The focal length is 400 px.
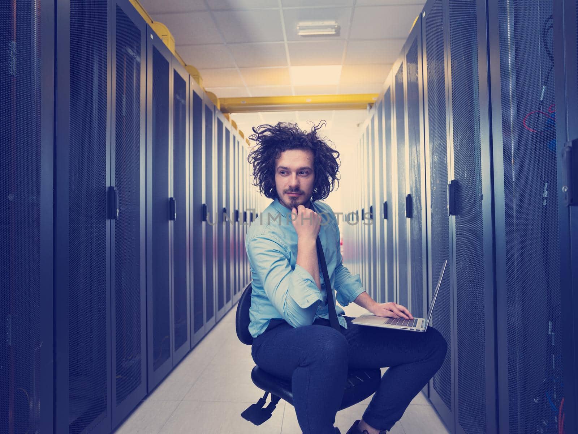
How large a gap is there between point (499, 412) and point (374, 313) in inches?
17.7

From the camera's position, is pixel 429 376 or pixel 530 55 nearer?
pixel 530 55

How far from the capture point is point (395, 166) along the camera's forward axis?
2.53 metres

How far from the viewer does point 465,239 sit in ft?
4.62

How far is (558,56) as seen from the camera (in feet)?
2.46

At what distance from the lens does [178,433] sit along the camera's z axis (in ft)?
5.45

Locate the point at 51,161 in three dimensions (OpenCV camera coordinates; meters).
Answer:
(-0.72, -0.17, 1.21)

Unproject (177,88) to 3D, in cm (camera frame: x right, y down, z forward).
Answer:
(-70, -81, 253)

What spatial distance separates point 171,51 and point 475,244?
2.15m

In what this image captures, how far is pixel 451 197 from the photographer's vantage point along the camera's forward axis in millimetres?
1486

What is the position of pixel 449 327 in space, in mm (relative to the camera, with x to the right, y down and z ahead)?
(643, 441, 1604)

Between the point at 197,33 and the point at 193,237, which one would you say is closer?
the point at 193,237

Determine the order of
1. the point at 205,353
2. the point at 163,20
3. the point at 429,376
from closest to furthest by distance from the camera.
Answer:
the point at 429,376 → the point at 205,353 → the point at 163,20

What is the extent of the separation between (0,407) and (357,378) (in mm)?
946

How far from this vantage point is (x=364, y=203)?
4207 millimetres

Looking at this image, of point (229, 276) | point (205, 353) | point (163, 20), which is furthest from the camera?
point (229, 276)

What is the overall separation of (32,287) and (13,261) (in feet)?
0.34

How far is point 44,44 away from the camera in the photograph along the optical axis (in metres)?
1.18

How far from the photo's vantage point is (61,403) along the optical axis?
1248 millimetres

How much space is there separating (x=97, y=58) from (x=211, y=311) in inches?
92.7

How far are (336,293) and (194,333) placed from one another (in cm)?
170

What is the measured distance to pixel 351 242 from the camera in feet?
19.9

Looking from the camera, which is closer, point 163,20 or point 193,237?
point 193,237
